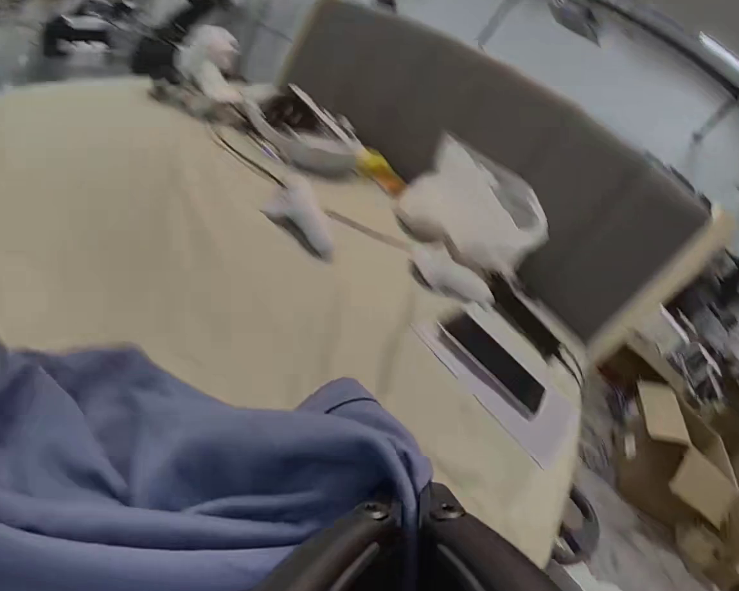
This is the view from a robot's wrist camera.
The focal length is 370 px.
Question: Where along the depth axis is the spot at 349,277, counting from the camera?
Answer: The depth is 42.6 cm.

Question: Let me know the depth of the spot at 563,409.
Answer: I'd say 40.6 cm.

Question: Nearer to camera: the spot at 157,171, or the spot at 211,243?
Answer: That would be the spot at 211,243.

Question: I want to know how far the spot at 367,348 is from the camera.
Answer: 34.5 cm from the camera.

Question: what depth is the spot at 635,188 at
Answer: The spot at 635,188 sits about 50.8 cm away.

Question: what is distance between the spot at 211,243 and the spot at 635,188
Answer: Roughly 65.6 cm.

